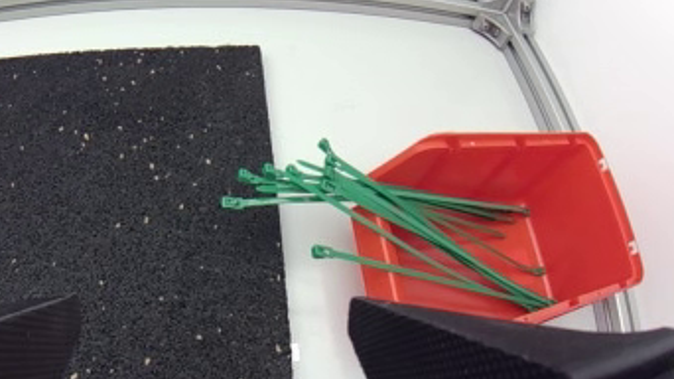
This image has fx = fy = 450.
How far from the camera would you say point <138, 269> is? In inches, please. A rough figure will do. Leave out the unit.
13
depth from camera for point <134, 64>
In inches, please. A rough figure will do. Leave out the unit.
16
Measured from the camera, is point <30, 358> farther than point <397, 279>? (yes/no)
no
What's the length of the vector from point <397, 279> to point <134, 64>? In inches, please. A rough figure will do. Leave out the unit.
13
